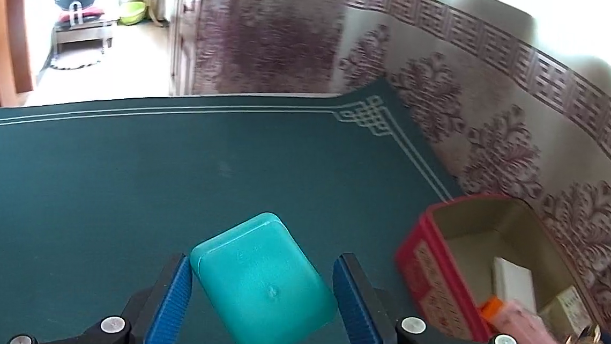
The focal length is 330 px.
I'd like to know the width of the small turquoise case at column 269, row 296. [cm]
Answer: 3.8 cm
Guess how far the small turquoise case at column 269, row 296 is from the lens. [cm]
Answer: 11.1 cm
